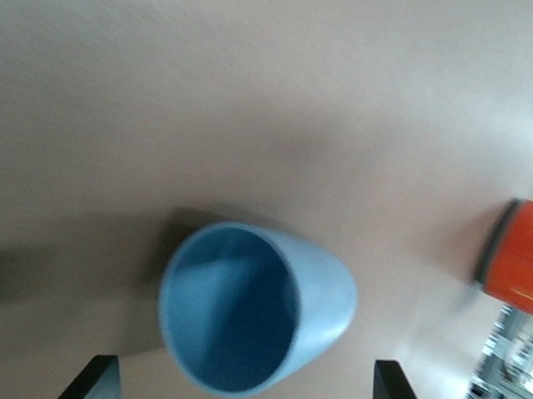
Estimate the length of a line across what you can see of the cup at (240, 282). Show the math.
Actual span ≈ 7.9 cm
Edges: (207, 226), (294, 370)
Span in the image = √((294 - 207)² + (370 - 226)²) = 168 px
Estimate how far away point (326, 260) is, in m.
0.285
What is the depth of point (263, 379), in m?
0.239
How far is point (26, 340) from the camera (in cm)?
18.9
